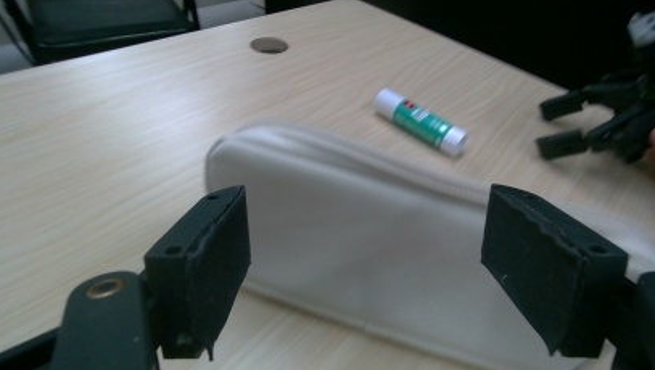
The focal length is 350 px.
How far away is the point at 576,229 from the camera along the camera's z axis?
0.074 metres

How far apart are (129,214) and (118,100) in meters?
0.153

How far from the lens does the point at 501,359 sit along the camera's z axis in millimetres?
199

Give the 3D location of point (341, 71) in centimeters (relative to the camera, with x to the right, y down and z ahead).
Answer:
(1.8, -13.9, 42.9)

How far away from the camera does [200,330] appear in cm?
7.0

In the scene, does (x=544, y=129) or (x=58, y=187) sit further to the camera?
(x=544, y=129)

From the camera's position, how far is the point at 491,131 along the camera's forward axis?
1.224 ft

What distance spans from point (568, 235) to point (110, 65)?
0.456 metres

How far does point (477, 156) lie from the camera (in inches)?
13.37

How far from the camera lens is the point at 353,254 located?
200 mm

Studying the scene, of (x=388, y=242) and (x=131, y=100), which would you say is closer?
(x=388, y=242)

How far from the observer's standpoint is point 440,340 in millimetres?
204

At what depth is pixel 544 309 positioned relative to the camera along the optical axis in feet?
0.247

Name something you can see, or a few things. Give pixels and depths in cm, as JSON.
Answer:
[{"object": "glue stick", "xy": [420, 121], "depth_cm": 33.4}]

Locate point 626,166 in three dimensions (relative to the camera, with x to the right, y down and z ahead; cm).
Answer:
(30.9, -1.9, 35.3)

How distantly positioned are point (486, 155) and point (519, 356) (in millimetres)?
199

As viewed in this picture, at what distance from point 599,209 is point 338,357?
0.268m

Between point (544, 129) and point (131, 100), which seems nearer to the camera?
point (131, 100)
